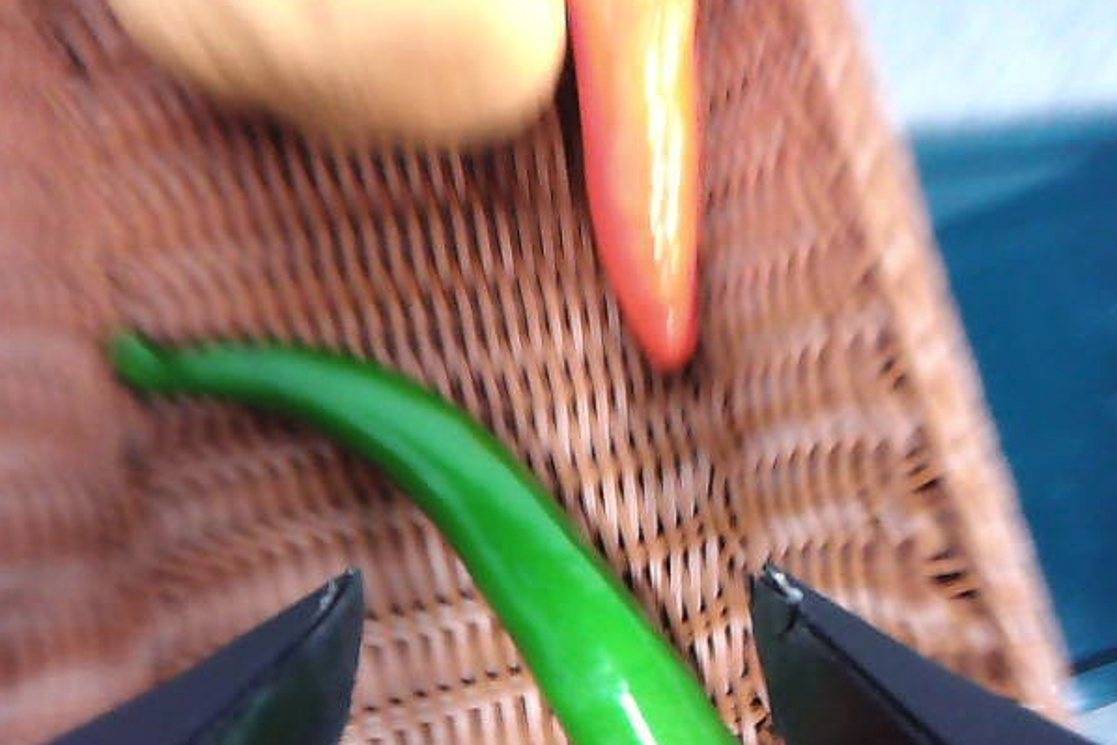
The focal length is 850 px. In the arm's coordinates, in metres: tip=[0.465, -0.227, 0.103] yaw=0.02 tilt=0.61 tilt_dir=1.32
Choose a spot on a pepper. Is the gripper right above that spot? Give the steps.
Pepper: at (512, 534)
Spot straight below the gripper: (524, 627)
Gap right in the picture ≈ -0.003 m
Gap up in the picture ≈ 0.018 m
Picture right, in the arm's axes = (cos(yaw), sin(yaw)) = (cos(0.02), sin(0.02)) = (1.000, 0.020)
Picture up, in the arm's axes = (-sin(yaw), cos(yaw)) = (-0.020, 1.000)
Move = gap right · picture right + gap up · picture up = -0.003 · (1.000, 0.020) + 0.018 · (-0.020, 1.000) = (-0.003, 0.018) m
New position = tip + move = (0.465, -0.227) + (-0.003, 0.018) = (0.462, -0.209) m
Length of the move = √((-0.003)² + 0.018²) = 0.018 m
Lined up (within 0.02 m)? 0.018 < 0.02, so yes
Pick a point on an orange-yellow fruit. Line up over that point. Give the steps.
Orange-yellow fruit: at (342, 51)
Spot straight below the gripper: (524, 627)
Gap right in the picture ≈ -0.039 m
Gap up in the picture ≈ 0.110 m
Picture right, in the arm's axes = (cos(yaw), sin(yaw)) = (cos(0.02), sin(0.02)) = (1.000, 0.020)
Picture up, in the arm's axes = (-sin(yaw), cos(yaw)) = (-0.020, 1.000)
Move = gap right · picture right + gap up · picture up = -0.039 · (1.000, 0.020) + 0.110 · (-0.020, 1.000) = (-0.041, 0.109) m
New position = tip + move = (0.465, -0.227) + (-0.041, 0.109) = (0.424, -0.118) m
Length of the move = √((-0.041)² + 0.109²) = 0.116 m
Lined up before the move (within 0.02 m)? 0.116 ≥ 0.02, so no
